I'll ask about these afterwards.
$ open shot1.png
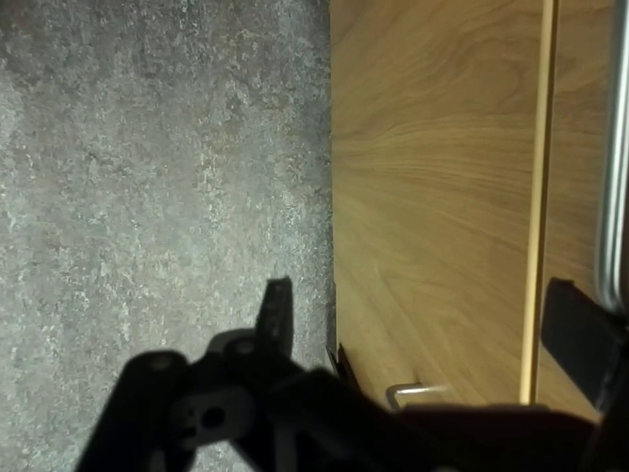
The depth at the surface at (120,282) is 0.864 meters.
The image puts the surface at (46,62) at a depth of 0.792 meters.
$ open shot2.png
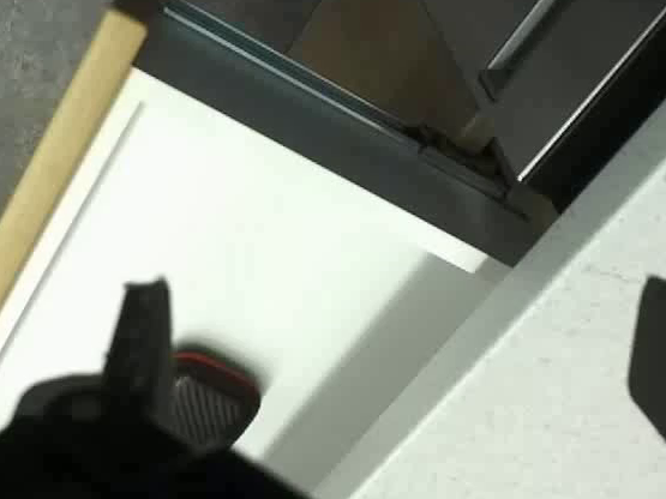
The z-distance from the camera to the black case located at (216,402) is 0.571 meters.
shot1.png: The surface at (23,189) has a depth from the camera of 0.820 meters.
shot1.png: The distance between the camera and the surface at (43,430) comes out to 0.896 meters.
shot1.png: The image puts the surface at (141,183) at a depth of 0.839 meters.
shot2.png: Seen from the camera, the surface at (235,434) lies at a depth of 0.588 meters.
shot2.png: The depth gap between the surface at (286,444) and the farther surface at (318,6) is 0.479 meters.
